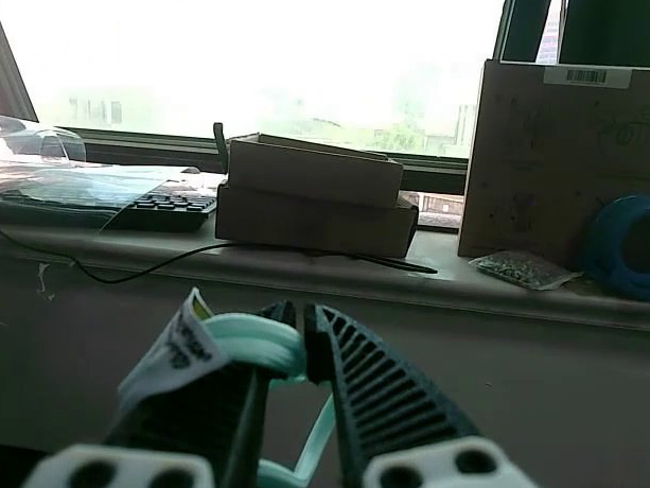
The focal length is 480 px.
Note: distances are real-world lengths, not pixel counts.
- point column 371, row 192 / point column 392, row 62 distance: 45.6 centimeters.
- point column 392, row 62 depth estimate: 79.5 centimeters.
- point column 371, row 192 vs point column 235, row 114 closest: Point column 371, row 192.
- point column 466, row 318 camera depth: 45.1 centimeters.
- point column 629, row 385 range from camera: 46.6 centimeters.
- point column 230, row 273 observed depth: 44.2 centimeters.
- point column 536, row 104 range from camera: 43.6 centimeters.
- est. distance point column 536, row 104 to point column 230, row 273: 32.1 centimeters.
